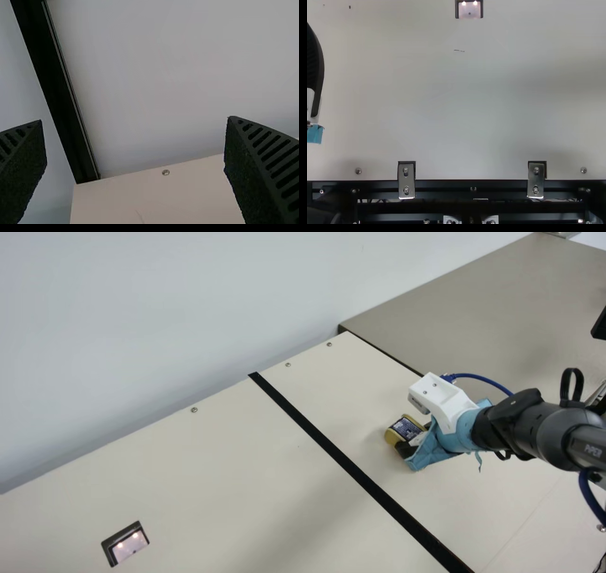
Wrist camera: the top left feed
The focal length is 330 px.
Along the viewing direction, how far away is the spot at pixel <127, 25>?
0.520 meters.
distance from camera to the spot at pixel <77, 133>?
0.547 meters.
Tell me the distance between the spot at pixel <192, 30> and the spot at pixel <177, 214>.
0.292 meters.
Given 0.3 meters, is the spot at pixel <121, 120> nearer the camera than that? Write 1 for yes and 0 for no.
0
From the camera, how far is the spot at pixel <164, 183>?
0.556 meters.
